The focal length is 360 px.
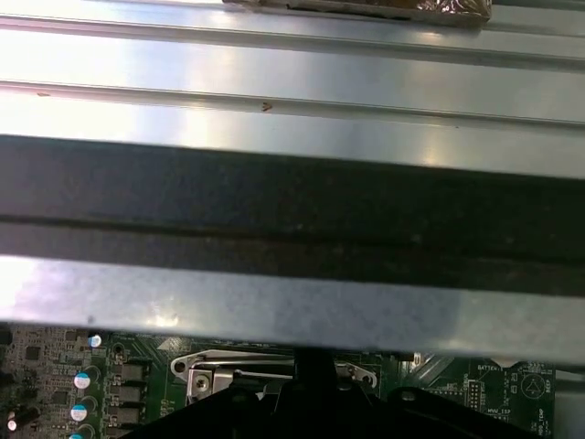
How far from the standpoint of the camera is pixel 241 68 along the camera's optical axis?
0.216m

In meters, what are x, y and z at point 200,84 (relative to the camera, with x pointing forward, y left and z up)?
(0.215, 0.053, 0.083)

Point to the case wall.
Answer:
(292, 210)

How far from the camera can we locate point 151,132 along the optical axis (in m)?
0.214

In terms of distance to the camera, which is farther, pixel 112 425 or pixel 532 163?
pixel 532 163

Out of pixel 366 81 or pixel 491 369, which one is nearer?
pixel 491 369

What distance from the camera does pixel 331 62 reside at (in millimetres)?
217

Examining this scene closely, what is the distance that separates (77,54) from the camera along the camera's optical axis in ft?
0.701

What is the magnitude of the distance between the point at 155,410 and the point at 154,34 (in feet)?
0.688

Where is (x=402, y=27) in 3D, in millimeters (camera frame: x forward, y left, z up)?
(217, -68, 118)

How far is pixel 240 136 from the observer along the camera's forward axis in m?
0.216

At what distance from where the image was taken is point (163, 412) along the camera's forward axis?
17.9 centimetres

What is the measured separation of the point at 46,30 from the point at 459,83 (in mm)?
249

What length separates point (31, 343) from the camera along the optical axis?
0.592ft

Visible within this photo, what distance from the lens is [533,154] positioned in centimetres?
21.4

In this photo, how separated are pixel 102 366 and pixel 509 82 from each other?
276 mm
